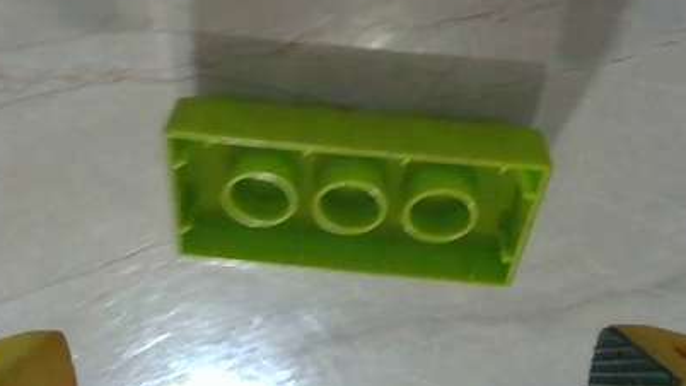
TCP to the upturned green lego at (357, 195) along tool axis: 0.04 m.
